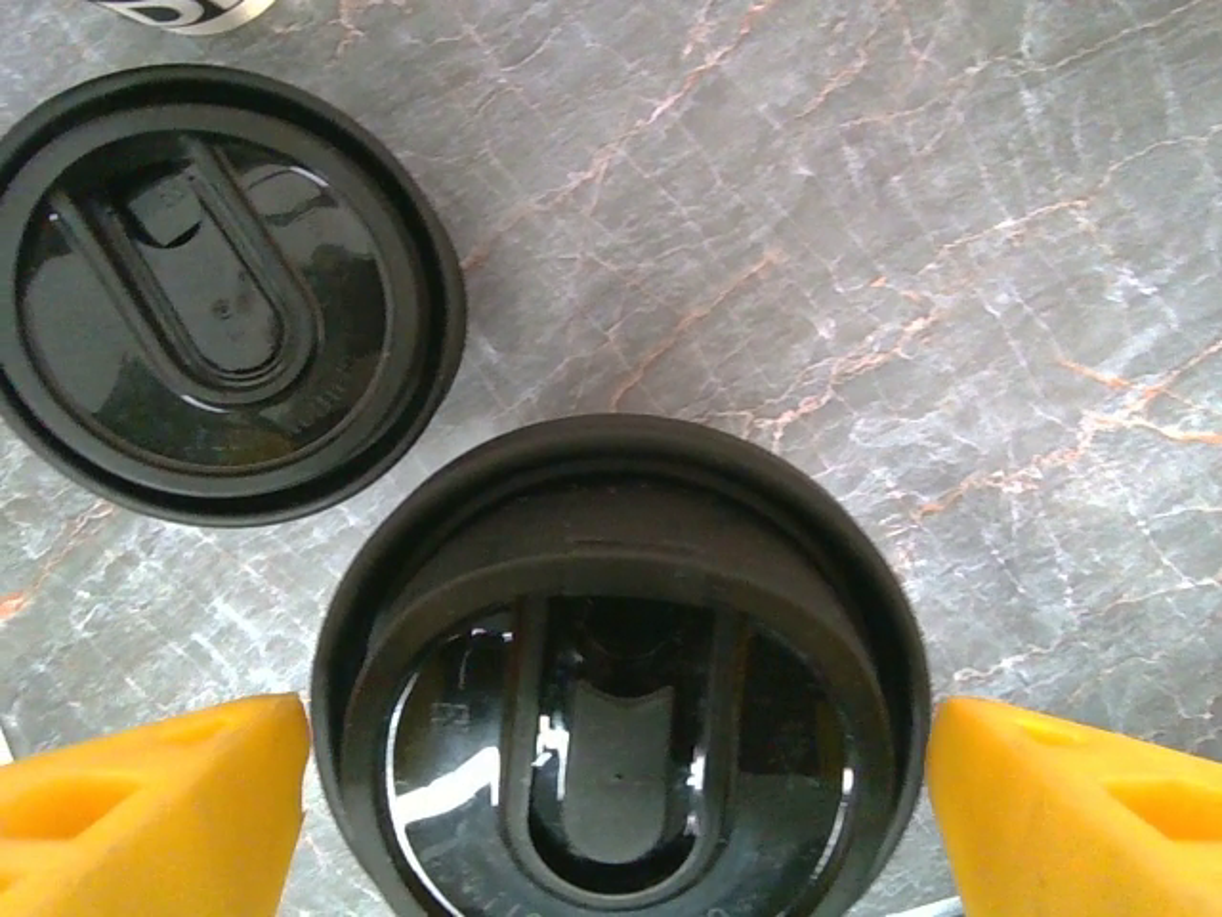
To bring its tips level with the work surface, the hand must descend 122 millimetres.
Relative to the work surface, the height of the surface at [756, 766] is 123 millimetres.
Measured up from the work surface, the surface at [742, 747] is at 123 millimetres.
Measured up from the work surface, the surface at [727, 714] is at 124 millimetres.
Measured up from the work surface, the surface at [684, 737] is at 124 millimetres.
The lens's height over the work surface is 207 millimetres.
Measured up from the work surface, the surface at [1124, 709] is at 0 millimetres.
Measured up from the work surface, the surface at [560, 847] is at 125 millimetres.
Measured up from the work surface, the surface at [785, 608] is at 125 millimetres.
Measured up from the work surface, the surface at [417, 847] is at 124 millimetres.
